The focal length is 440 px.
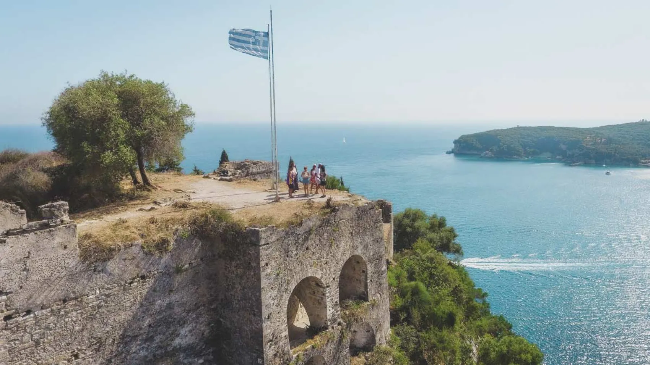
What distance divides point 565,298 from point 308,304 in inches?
1325

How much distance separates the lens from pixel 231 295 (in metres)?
14.4

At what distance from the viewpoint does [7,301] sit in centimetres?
1059

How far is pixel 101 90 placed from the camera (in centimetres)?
1758

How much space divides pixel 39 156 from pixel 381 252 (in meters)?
15.5

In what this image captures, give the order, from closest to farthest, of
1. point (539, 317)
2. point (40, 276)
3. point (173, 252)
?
point (40, 276) → point (173, 252) → point (539, 317)

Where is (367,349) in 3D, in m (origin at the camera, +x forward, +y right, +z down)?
(18.41, 1.80, 7.06)

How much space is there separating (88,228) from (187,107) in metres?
7.99

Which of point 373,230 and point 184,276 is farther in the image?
point 373,230

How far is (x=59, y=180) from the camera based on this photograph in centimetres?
1764

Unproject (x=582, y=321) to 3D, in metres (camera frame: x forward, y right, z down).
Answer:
(36.22, 21.46, 11.56)

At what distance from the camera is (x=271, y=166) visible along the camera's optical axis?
86.9ft

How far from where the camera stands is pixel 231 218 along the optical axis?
14.3 metres

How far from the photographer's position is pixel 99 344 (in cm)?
1228

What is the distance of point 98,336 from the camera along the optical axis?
40.0 feet

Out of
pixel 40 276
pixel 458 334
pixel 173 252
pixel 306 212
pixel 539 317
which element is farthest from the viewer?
pixel 539 317

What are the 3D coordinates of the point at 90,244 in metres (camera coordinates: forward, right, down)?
(11.91, -6.41, 1.70)

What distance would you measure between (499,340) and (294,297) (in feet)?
47.1

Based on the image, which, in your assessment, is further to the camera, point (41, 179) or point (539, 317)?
point (539, 317)

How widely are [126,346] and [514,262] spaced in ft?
150

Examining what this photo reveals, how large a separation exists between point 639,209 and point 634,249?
2470 centimetres

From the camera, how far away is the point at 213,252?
14.5 m

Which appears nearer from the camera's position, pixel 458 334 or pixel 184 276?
pixel 184 276
